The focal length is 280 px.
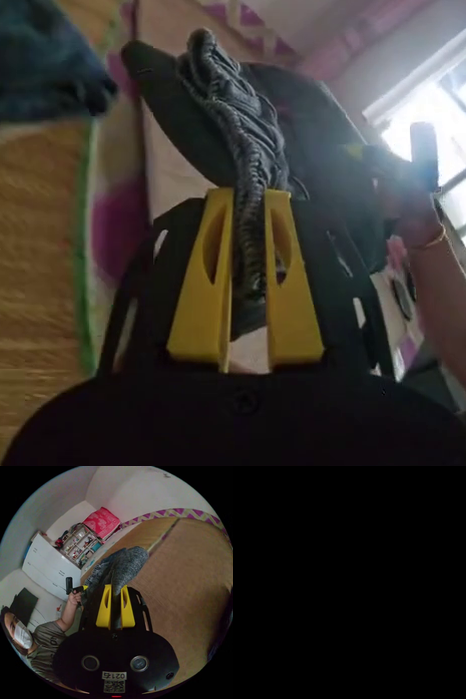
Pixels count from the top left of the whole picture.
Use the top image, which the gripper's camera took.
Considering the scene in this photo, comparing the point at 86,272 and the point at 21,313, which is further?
the point at 86,272

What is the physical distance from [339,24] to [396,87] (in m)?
0.836

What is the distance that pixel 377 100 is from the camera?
1.846 meters

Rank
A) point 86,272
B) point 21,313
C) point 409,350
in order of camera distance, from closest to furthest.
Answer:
point 21,313 < point 86,272 < point 409,350

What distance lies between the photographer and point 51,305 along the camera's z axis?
0.266m

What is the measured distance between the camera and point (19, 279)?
251 mm

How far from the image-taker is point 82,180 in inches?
14.21

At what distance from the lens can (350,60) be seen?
1.952 metres

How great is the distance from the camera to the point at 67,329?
26.7 centimetres

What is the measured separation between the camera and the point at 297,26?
1.933 meters

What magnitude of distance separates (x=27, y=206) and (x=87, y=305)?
133 mm

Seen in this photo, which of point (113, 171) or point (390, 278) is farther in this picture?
point (390, 278)

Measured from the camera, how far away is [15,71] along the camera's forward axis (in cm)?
23.5

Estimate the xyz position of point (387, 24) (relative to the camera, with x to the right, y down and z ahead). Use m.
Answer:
(1.234, -1.630, 1.640)

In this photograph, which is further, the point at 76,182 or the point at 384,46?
the point at 384,46

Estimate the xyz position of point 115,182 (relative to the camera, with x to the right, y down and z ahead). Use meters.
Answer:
(-0.193, -0.078, 0.439)

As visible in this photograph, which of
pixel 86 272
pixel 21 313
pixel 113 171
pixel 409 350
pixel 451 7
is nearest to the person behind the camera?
pixel 21 313

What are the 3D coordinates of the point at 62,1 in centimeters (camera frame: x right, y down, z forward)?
(-45.4, -55.6, 48.7)

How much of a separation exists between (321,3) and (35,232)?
100.90 inches

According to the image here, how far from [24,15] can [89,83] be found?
16.3cm

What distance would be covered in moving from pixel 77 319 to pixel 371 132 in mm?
2255

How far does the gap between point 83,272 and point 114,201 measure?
0.147m

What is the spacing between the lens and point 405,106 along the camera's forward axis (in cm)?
183.5
